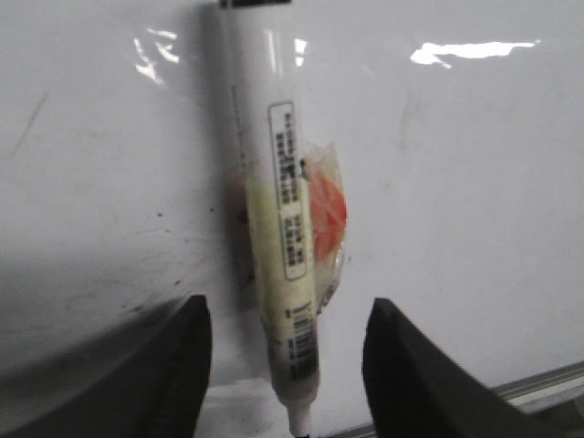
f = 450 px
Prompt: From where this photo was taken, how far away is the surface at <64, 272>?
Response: ~11.3 cm.

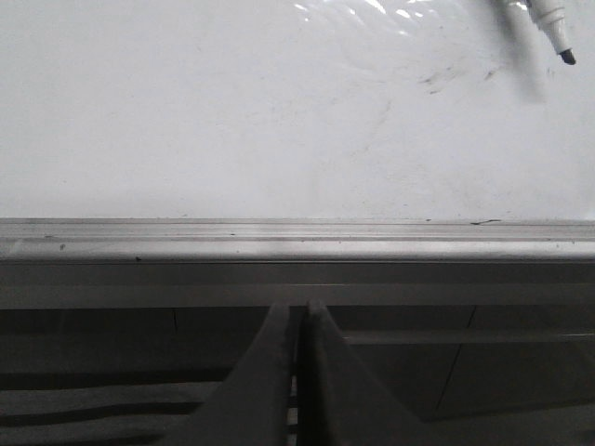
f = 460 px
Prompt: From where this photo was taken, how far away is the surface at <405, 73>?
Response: ~22.7 cm.

